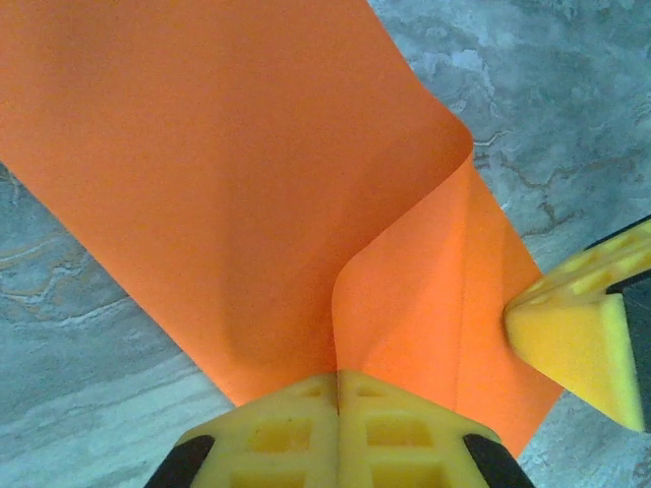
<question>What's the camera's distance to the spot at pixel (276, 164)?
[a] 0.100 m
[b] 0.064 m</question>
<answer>a</answer>
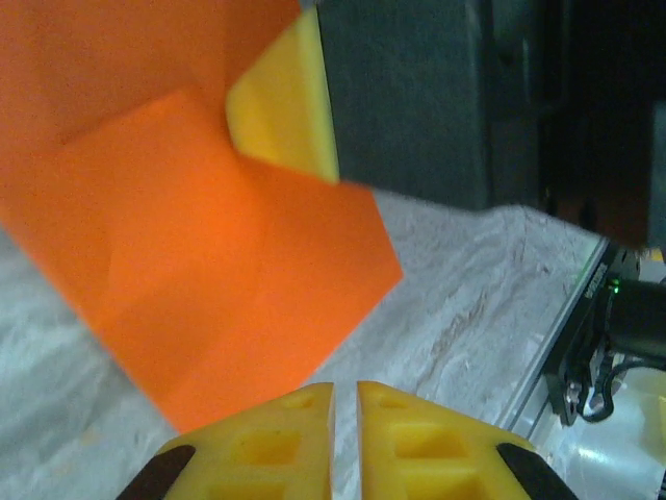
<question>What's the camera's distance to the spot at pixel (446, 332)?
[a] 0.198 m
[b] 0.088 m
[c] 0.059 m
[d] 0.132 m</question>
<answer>a</answer>
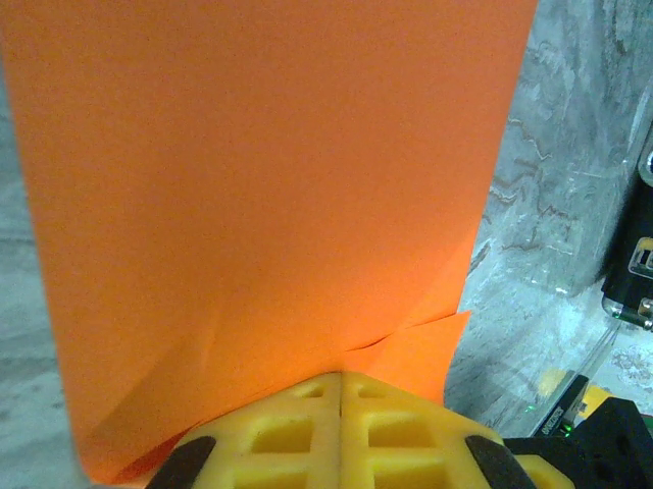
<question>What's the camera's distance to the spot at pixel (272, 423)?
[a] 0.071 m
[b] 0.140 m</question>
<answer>a</answer>
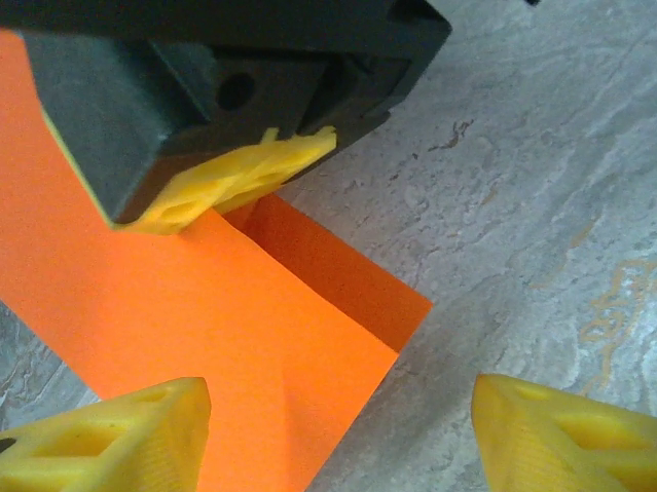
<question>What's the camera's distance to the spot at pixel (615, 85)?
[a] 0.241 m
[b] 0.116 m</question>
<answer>b</answer>
